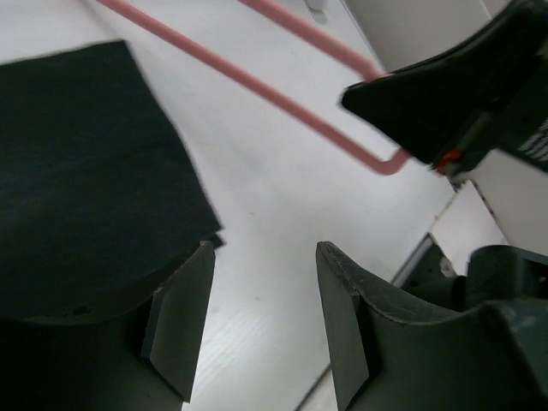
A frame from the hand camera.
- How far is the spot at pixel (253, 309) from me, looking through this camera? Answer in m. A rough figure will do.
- It's about 0.30 meters away.
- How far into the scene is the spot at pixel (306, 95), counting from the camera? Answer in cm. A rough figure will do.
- Around 42 centimeters.
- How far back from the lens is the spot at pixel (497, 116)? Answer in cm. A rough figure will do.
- About 18 centimeters.
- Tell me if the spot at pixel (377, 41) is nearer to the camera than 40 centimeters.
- No.
